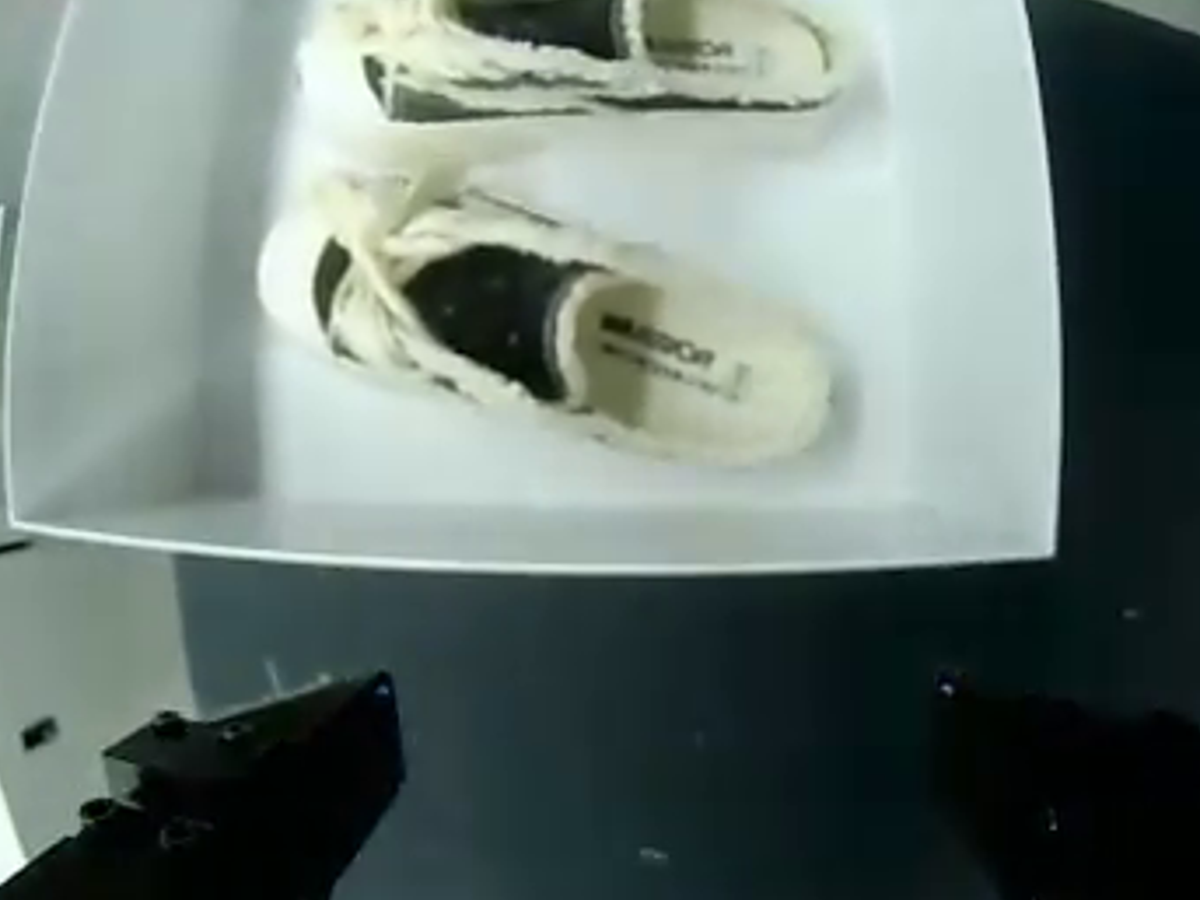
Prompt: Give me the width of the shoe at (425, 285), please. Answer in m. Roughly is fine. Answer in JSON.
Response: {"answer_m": 0.07}

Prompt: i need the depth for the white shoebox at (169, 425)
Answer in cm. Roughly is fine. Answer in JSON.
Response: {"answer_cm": 31}

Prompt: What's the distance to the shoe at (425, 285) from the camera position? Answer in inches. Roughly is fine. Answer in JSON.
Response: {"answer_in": 11}

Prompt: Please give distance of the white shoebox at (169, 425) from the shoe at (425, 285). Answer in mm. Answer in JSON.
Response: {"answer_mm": 170}

